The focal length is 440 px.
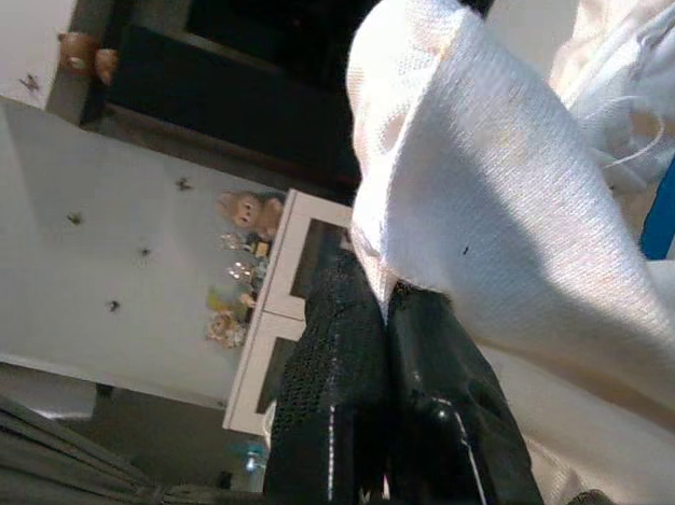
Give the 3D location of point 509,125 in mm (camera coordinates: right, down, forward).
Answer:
(29, -21, 73)

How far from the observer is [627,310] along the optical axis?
7.9 cm

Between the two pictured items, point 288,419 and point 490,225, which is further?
point 490,225

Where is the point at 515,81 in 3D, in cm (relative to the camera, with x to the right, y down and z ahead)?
(2.9, -2.8, 7.1)

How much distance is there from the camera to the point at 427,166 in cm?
7.4

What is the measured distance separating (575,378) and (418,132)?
67 millimetres

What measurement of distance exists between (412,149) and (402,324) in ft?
0.095

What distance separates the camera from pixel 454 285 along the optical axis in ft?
0.266

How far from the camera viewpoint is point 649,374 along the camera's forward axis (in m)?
0.088

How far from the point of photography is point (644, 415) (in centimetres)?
9.6

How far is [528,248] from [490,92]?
3.0 centimetres

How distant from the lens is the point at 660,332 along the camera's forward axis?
80 mm

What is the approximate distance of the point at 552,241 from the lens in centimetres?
7.9

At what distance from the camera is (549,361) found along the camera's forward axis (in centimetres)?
9.4

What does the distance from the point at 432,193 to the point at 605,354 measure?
0.169 feet

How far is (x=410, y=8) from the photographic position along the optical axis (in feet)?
0.254

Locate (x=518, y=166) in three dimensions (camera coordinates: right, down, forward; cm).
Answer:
(3.2, -1.5, 7.6)

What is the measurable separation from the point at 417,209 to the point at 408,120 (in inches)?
0.59
